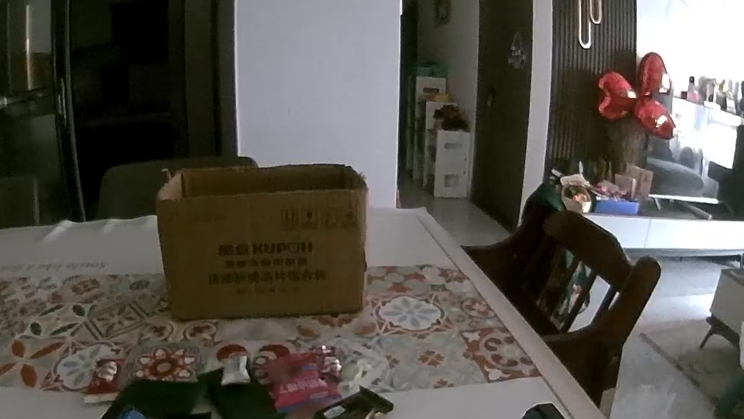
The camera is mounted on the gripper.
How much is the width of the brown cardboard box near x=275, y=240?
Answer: 22.7 cm
